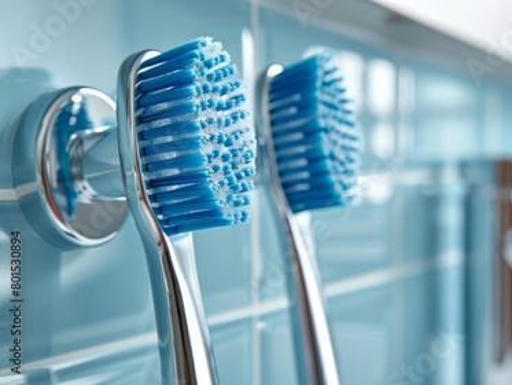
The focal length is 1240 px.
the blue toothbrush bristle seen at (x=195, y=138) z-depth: 0.184 m
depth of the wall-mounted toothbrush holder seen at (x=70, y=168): 0.191 m
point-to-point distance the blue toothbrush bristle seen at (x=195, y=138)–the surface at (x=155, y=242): 0.017 m
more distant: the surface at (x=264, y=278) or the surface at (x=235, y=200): The surface at (x=264, y=278)
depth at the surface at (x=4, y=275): 0.184 m
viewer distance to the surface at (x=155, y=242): 0.187 m
